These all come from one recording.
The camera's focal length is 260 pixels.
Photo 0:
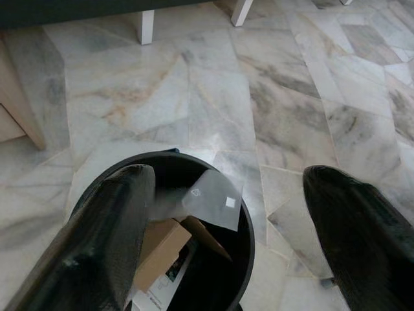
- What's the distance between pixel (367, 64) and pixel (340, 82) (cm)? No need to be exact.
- 21 centimetres
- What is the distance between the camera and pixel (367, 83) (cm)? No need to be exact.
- 109 centimetres
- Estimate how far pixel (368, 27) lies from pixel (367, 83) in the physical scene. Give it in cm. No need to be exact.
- 36 centimetres
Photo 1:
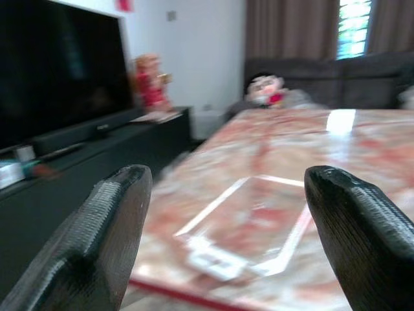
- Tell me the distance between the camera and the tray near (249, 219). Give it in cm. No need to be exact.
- 32 centimetres
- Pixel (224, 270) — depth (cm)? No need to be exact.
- 24 centimetres
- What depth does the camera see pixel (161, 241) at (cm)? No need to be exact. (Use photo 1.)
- 29 centimetres
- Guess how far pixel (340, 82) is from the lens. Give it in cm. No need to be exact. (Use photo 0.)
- 104 centimetres
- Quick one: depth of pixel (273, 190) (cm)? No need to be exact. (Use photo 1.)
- 38 centimetres
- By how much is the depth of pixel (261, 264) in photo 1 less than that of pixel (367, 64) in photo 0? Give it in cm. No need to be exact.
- 89 centimetres
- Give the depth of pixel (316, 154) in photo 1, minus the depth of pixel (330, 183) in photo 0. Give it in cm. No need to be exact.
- 42 centimetres
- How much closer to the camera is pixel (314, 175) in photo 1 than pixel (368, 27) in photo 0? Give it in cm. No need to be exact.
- 115 centimetres
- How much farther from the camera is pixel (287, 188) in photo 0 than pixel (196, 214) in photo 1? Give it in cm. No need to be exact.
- 47 centimetres
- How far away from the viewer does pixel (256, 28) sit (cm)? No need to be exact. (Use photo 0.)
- 103 centimetres
